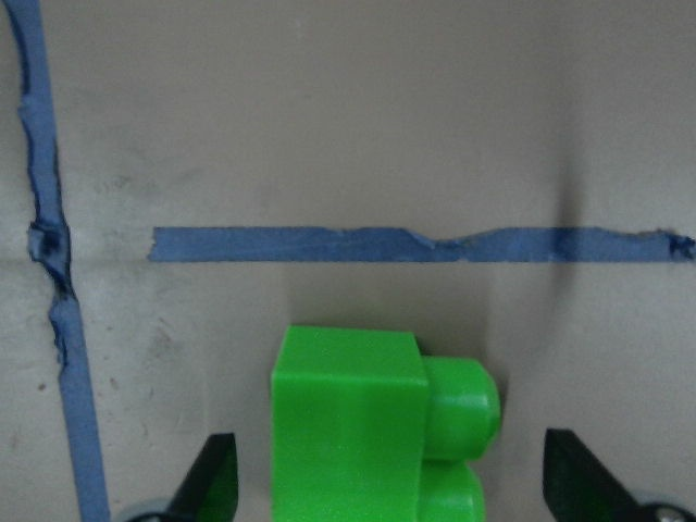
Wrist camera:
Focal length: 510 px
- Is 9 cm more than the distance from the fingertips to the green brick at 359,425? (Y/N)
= Y
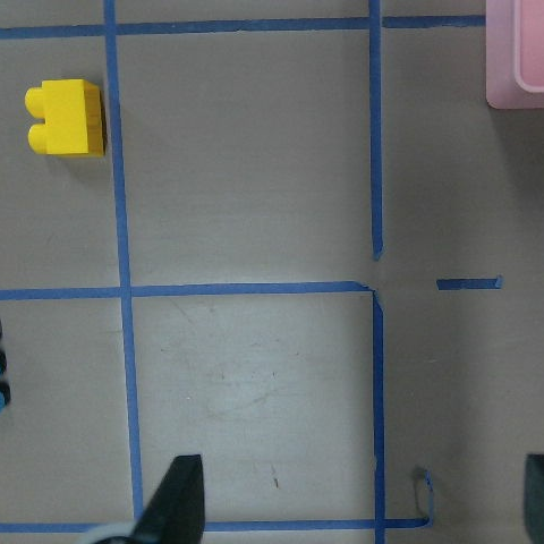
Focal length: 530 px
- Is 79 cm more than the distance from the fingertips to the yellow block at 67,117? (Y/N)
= Y
